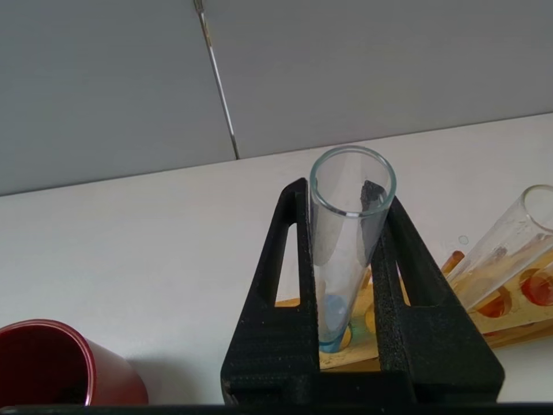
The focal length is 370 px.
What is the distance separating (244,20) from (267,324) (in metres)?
0.236

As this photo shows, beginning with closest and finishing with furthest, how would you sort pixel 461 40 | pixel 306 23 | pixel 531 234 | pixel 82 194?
1. pixel 531 234
2. pixel 306 23
3. pixel 461 40
4. pixel 82 194

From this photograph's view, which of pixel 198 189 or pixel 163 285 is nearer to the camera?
pixel 163 285

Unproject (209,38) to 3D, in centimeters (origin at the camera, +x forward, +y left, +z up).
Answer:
(26.7, 4.7, 12.0)

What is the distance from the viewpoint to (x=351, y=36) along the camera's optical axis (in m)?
0.277

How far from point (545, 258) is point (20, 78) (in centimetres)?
36.8

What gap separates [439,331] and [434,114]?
33.8 cm

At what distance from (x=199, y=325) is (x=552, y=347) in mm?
266

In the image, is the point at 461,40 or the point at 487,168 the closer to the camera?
the point at 461,40

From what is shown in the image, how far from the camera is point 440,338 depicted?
70mm

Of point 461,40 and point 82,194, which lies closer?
point 461,40

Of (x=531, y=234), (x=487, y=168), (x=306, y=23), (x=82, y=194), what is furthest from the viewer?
(x=82, y=194)

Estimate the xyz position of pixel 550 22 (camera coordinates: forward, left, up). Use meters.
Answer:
(0.283, -0.225, 0.152)

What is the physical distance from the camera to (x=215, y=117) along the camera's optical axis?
33.0cm

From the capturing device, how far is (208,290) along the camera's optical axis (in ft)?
1.011

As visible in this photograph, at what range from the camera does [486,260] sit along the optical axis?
0.136 metres

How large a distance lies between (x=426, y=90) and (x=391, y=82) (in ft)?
0.131

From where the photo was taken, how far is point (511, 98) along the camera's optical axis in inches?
13.91

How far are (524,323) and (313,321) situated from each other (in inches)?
6.80

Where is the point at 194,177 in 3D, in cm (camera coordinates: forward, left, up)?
(37.5, 8.0, 3.0)

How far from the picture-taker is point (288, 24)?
263 millimetres

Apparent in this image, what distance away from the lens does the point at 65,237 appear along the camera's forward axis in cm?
35.0

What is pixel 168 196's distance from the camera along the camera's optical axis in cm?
36.4
